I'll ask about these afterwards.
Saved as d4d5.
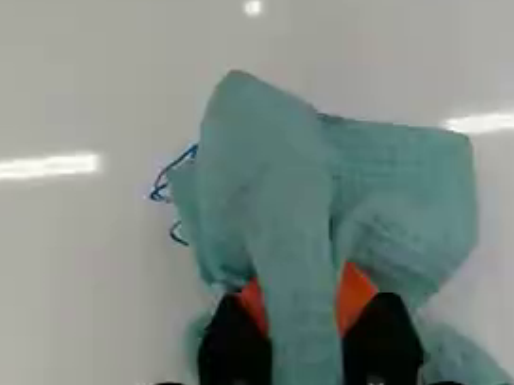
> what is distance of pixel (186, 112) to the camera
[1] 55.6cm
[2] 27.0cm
2
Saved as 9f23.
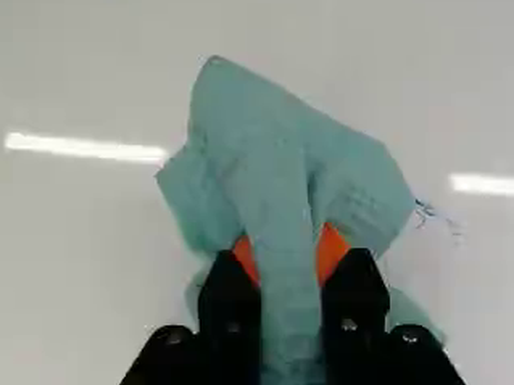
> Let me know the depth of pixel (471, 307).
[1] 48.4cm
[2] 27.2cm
2
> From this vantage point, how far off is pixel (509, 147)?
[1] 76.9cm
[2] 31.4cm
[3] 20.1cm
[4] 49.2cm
2
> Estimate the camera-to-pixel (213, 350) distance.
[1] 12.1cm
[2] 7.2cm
1
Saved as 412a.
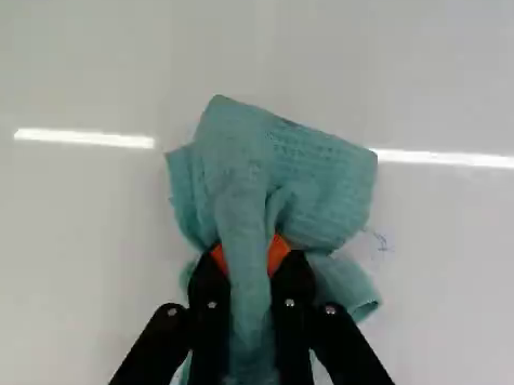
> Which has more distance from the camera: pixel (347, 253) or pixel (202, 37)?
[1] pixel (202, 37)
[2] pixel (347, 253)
1
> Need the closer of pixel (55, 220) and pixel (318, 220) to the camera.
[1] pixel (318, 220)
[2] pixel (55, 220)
1
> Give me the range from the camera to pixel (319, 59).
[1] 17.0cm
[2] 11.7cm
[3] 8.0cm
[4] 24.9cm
4
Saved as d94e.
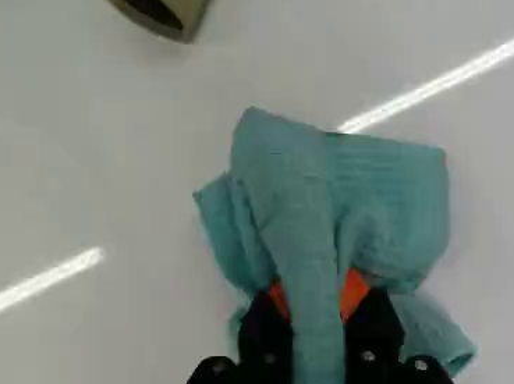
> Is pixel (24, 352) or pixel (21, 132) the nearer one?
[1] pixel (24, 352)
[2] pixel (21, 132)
1
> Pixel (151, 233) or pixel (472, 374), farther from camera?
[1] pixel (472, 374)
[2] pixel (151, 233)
2
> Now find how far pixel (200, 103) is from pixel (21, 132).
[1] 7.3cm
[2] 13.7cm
2
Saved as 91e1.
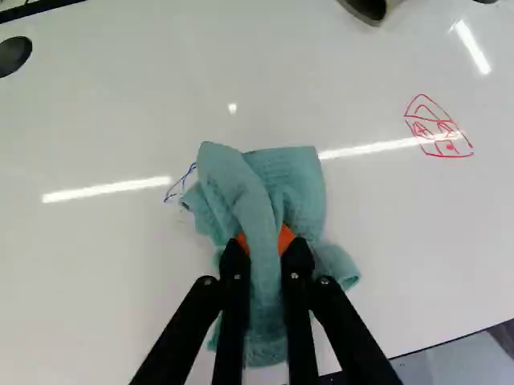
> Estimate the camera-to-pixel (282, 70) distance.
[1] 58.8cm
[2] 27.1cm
2
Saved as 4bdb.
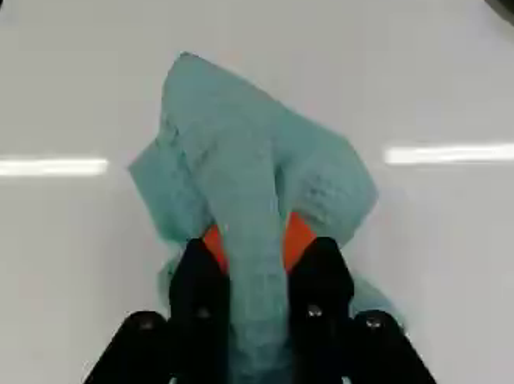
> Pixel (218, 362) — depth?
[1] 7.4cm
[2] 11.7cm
2
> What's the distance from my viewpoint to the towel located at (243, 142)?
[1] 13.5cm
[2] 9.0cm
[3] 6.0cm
1
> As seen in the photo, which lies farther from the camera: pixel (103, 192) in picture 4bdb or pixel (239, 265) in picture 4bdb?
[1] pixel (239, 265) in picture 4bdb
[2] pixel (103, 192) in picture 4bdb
2
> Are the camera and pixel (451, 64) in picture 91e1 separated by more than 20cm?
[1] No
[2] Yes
2
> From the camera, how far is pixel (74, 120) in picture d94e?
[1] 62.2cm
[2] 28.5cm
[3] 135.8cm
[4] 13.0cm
2
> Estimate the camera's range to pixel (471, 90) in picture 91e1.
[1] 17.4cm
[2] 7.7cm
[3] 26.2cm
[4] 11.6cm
3
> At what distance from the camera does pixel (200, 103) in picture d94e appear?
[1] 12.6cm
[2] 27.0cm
2
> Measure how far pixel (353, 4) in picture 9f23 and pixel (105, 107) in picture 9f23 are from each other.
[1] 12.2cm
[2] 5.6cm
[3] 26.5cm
3
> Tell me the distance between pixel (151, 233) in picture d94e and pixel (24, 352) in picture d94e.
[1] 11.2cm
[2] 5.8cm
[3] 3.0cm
1
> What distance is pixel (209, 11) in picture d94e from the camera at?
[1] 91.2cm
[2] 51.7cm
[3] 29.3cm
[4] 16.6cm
3
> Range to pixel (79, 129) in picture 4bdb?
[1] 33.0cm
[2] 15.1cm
1
